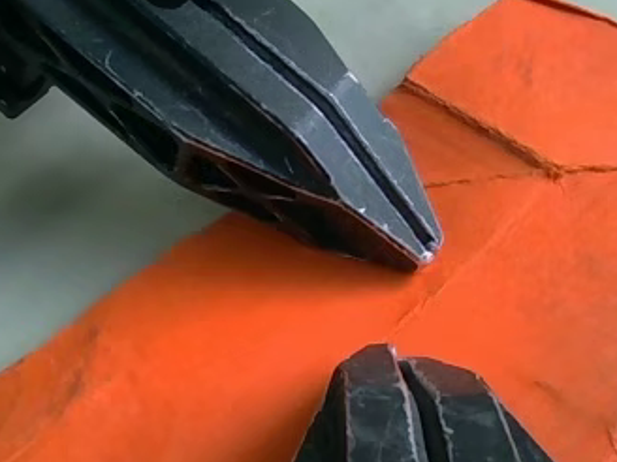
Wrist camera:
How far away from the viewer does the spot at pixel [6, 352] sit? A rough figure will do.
It's about 0.12 m away.

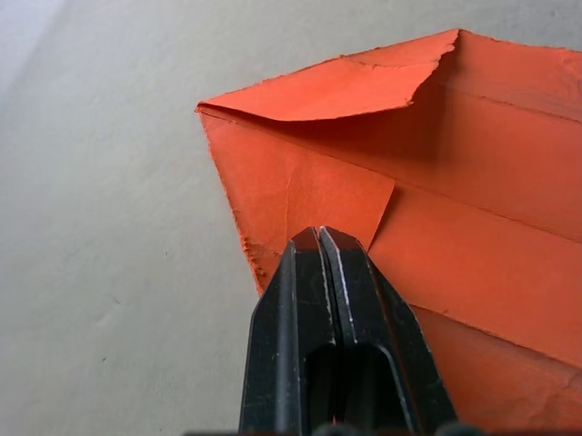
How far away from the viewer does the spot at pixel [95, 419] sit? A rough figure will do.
It's about 0.09 m away.

